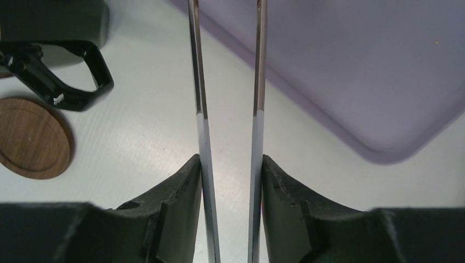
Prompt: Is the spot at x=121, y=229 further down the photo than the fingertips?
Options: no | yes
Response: yes

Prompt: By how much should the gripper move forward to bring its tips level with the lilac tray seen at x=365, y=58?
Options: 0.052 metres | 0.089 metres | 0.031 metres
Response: 0.089 metres

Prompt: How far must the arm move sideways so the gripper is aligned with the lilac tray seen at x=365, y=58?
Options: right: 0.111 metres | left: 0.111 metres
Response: right: 0.111 metres

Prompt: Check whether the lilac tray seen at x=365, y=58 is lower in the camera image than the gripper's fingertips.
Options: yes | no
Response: no

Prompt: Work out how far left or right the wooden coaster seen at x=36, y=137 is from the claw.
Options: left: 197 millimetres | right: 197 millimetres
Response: left: 197 millimetres

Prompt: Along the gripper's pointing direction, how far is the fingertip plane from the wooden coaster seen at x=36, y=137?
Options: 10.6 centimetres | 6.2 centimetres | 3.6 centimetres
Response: 6.2 centimetres

